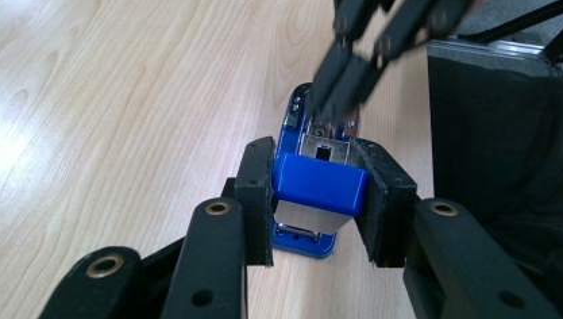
Input: Which is further into the scene, the blue stapler at 319,192 or the point at 22,262?
Output: point at 22,262
Input: Check if the point at 524,211 is closer to camera than the point at 482,50. Yes or no?
Output: yes
Input: Guess how far the point at 132,15 is from the lens. (Unit: cm) Just the number.
Output: 30.7
Input: Who's closer to the camera, the point at 335,81 or the point at 515,37?
Output: point at 335,81
Input: For this image, determine the depth of the point at 54,188. (Unit: cm) Just the number.
Output: 21.3
Input: In three-dimensional space, how far apart are the blue stapler at 319,192 and the point at 22,262? (Unit: cm) Just the number.
Output: 21.4
Input: How far would I have to move to get from the point at 132,15 to the point at 515,37 in a straight line? (Unit: cm) Just the number.
Output: 145.1
